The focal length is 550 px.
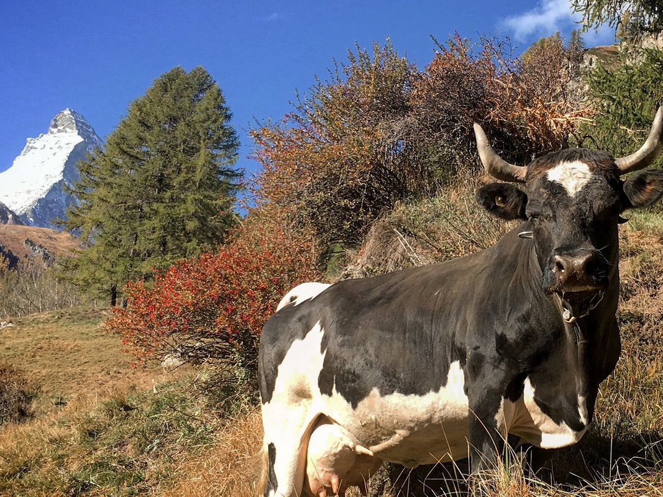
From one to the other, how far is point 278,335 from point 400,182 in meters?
8.97

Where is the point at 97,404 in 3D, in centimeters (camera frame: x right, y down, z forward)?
(-476, 317, 1124)

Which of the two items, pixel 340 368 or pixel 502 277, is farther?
pixel 340 368

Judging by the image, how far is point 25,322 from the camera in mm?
30280

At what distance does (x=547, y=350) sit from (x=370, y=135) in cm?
1058

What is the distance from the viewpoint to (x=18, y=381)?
14976mm

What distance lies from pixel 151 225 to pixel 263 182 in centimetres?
1454

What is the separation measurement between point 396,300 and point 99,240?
29.9 m

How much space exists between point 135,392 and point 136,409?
67.6 inches

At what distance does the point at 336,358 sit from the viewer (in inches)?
160

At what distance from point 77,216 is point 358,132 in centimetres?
2579

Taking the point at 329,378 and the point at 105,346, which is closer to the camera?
the point at 329,378

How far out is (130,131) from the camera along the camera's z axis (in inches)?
1293

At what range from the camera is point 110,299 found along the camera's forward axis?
1203 inches

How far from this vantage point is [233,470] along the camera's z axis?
18.3 ft

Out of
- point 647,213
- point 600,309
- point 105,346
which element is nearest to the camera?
point 600,309

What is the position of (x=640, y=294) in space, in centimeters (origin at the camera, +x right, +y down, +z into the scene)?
(387, 58, 690)

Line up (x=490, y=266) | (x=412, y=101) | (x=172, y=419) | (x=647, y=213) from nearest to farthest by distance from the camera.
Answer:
(x=490, y=266)
(x=172, y=419)
(x=647, y=213)
(x=412, y=101)

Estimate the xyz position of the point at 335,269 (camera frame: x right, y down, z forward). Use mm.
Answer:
(97, 473, 12180)

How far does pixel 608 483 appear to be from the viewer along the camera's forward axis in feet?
10.4

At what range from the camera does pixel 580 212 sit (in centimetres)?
278

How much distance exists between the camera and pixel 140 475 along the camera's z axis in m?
7.34

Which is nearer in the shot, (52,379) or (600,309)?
(600,309)
